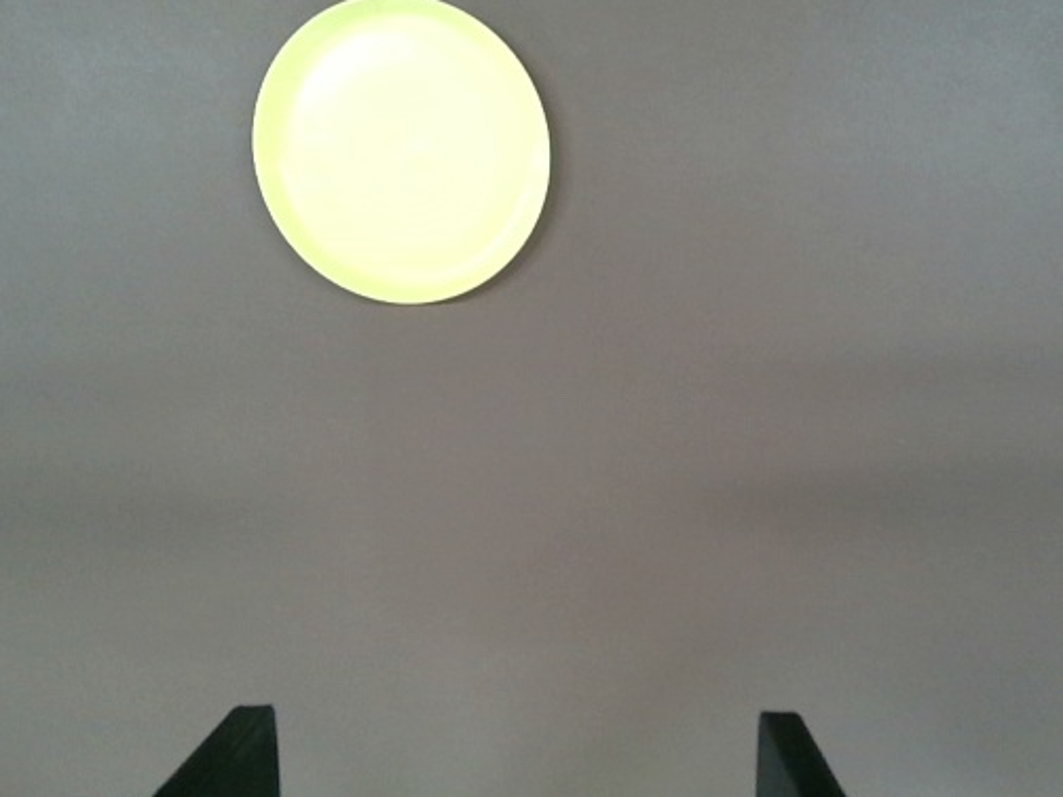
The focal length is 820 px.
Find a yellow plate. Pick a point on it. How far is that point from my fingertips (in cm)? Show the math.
Where the fingertips would meet: at (526, 732), depth ≈ 16.4 cm
Yellow plate: at (398, 134), depth ≈ 51.9 cm
Ahead = object depth − fingertip depth = 51.9 − 16.4 = 35.5 cm
Right of the fingertips ≈ -10.5 cm
Down from the fingertips ≈ -25.1 cm
Straight-line distance = √(ahead² + right² + down²) = √(35.5² + (-10.5)² + (-25.1)²) = 44.7 cm
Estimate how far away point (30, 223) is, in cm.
53.1
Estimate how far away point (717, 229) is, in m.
0.546
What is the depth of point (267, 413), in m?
0.574
